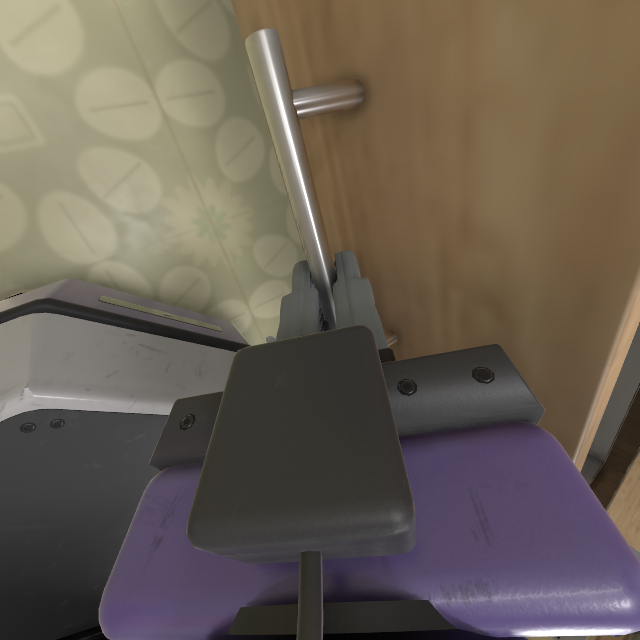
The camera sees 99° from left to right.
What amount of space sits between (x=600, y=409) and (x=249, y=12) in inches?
9.96

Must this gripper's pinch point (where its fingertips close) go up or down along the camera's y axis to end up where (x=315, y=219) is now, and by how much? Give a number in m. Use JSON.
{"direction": "up", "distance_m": 0.018}

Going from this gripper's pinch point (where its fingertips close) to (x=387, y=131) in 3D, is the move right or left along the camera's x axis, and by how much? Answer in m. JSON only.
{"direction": "right", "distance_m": 0.023}

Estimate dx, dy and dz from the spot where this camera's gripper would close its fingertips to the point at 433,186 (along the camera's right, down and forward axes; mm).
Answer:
(40, -27, -50)

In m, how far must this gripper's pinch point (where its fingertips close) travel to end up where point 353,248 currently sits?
0.029

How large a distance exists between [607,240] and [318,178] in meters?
0.139

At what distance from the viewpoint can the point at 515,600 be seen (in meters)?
0.039

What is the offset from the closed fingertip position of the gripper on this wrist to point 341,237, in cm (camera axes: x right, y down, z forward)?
(0.9, -2.8, 1.9)

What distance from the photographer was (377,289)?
169mm

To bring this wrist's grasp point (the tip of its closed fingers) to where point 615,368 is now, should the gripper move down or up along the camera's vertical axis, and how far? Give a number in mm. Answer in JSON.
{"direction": "down", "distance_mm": 41}

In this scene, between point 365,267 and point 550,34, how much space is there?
0.113 metres

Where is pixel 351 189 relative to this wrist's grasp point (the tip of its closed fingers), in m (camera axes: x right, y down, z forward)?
(0.012, -0.046, -0.010)

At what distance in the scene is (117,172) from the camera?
36.4 centimetres

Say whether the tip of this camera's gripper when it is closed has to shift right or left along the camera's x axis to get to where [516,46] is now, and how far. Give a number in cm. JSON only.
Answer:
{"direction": "right", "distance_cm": 4.6}

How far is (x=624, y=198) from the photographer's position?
66mm

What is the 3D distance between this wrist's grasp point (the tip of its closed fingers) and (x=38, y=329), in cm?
24.5

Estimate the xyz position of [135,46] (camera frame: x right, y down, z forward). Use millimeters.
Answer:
(-230, -341, 337)

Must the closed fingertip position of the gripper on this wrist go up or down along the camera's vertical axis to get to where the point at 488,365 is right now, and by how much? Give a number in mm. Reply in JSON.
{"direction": "down", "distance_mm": 36}

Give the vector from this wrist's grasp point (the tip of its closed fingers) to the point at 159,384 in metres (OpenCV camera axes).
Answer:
(-0.155, 0.086, 0.097)

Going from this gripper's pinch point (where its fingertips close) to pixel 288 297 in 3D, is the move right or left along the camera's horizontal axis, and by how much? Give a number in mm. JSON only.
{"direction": "left", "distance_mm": 19}
